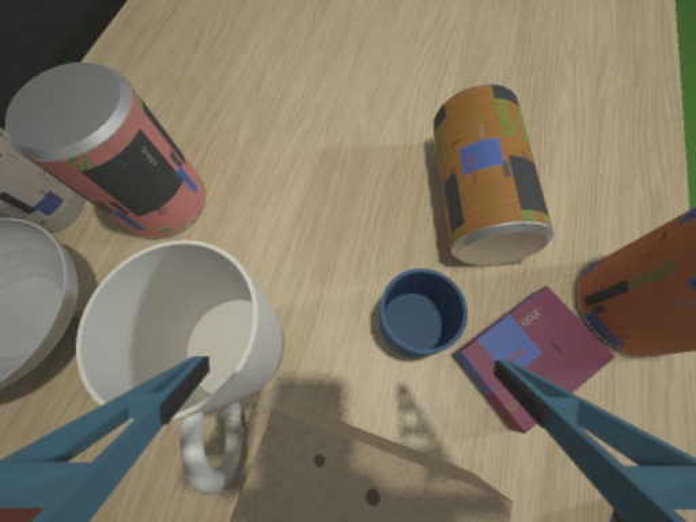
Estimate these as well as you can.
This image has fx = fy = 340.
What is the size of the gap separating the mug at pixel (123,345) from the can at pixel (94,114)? 6.8 cm
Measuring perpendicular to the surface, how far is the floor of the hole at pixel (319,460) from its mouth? 0.4 cm
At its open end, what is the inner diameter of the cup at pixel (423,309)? 4.8 cm
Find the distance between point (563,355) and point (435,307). 8.6 cm
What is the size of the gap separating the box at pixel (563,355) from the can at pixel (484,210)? 2.3 cm
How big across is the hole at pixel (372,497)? 0.7 cm
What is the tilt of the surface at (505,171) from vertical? 86 degrees
